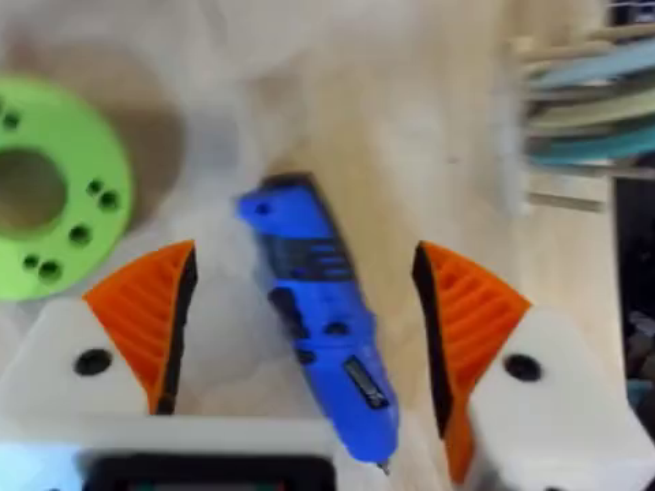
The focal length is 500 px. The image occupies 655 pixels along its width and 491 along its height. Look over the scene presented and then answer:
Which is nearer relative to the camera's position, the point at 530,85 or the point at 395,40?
the point at 395,40

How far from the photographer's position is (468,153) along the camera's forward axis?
1.214ft

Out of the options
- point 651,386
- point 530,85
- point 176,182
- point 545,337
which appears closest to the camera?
point 545,337

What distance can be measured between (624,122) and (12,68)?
33.4 centimetres

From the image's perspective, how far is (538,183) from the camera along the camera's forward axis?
413 millimetres

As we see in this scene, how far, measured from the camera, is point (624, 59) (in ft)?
0.970

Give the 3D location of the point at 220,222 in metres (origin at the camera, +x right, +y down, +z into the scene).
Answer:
(-0.059, -0.012, 0.272)

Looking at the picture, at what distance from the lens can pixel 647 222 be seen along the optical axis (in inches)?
104.15

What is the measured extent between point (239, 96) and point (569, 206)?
24.9cm

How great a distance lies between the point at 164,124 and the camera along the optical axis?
24.1 centimetres

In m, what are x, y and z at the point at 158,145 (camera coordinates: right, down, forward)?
(-0.084, -0.050, 0.242)

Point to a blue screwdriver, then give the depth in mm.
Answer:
[314, 321], 279 mm

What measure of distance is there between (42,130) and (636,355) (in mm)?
2577

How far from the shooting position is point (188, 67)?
9.46 inches

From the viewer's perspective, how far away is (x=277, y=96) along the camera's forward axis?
0.891 feet

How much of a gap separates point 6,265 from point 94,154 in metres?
0.059

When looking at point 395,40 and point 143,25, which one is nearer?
point 143,25

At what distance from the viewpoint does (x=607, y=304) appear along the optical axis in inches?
21.35
